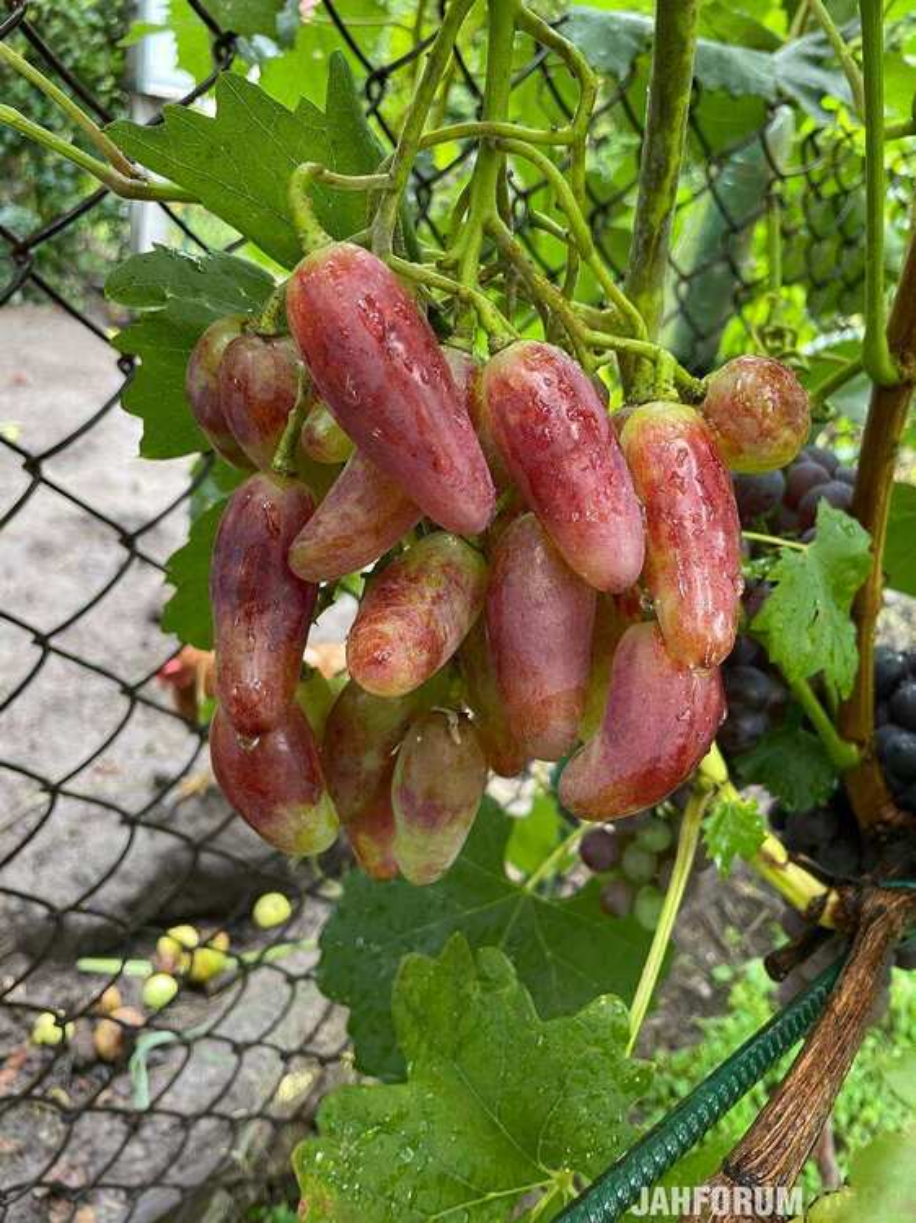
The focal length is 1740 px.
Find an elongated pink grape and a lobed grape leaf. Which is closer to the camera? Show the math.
Elongated pink grape: at (388, 384), depth: about 22.3 cm
Lobed grape leaf: at (484, 918), depth: about 40.8 cm
Compare the depths: 22.3 < 40.8
Answer: elongated pink grape
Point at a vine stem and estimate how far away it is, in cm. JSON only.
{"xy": [669, 909], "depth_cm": 34.7}
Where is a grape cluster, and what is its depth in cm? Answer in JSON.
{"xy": [465, 566], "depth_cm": 24.1}
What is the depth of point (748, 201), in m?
0.48
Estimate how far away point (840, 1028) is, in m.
0.28
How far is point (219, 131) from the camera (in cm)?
26.3
